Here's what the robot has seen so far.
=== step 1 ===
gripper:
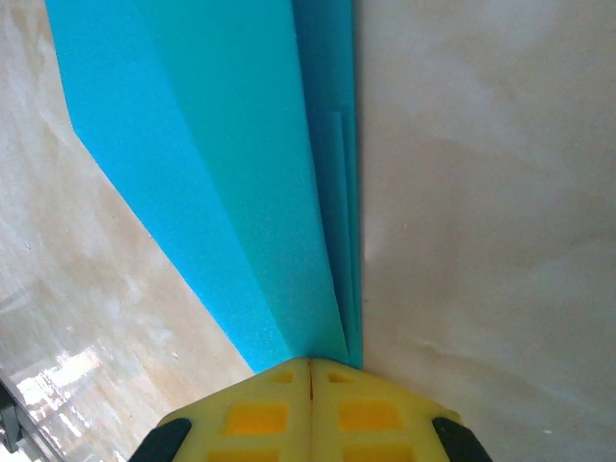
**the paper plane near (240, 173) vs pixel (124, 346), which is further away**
Pixel (124, 346)

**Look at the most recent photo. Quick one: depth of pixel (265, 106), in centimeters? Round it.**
7 cm

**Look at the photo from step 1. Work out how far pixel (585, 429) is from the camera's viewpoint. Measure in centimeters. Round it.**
6 cm

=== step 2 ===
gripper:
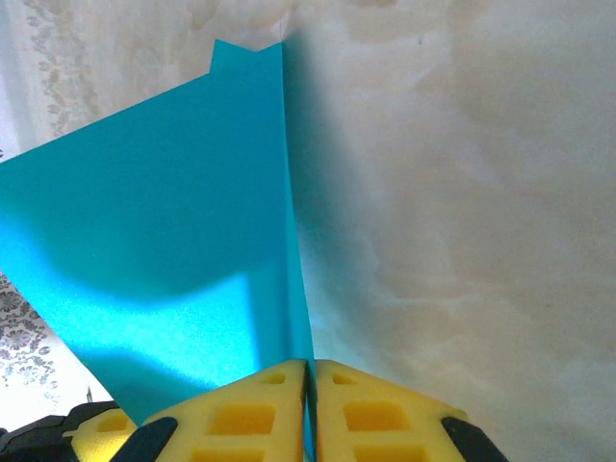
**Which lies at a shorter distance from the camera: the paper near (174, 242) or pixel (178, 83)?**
The paper near (174, 242)

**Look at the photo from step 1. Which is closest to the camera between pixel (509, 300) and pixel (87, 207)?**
Pixel (509, 300)

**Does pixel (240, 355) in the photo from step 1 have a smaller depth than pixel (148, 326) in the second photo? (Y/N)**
Y

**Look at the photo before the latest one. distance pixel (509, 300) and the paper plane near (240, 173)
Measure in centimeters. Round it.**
6 cm

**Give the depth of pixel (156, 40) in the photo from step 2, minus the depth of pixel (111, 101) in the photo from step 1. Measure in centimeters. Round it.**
5 cm

